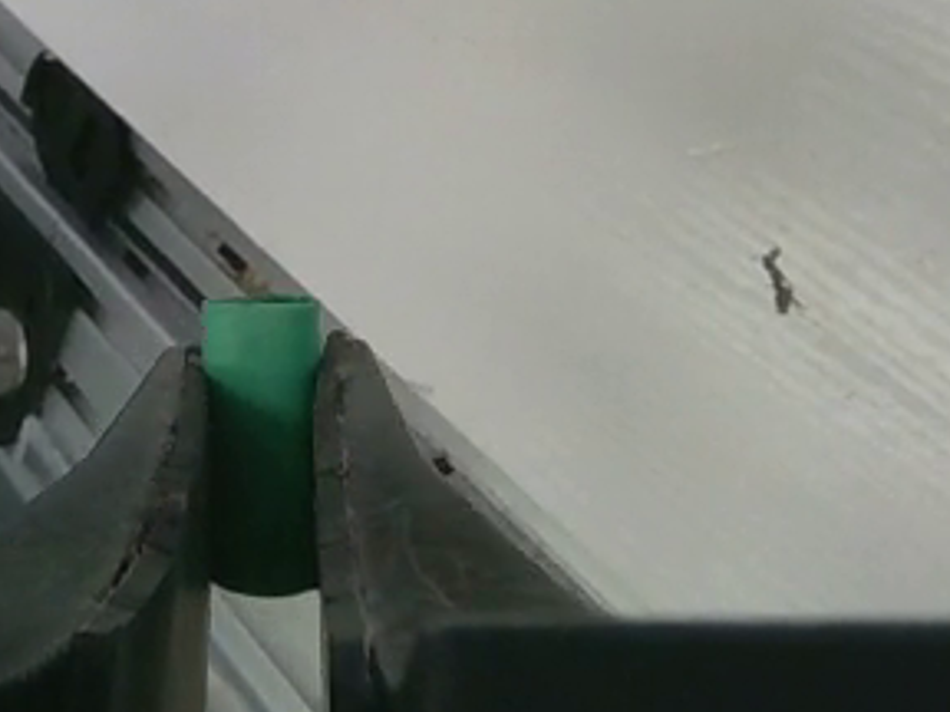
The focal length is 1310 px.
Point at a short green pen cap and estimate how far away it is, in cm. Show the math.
Position in the image: (258, 453)
Edges: (262, 298), (262, 594)
Span in the image = 594 - 298 = 296 px
Actual span ~ 2.9 cm
Depth = focal length * actual span / span in the image = 1310 * 2.9 / 296 = 12.8 cm
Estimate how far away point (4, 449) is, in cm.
44.4
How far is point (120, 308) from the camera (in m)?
0.40
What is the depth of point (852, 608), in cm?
22.6
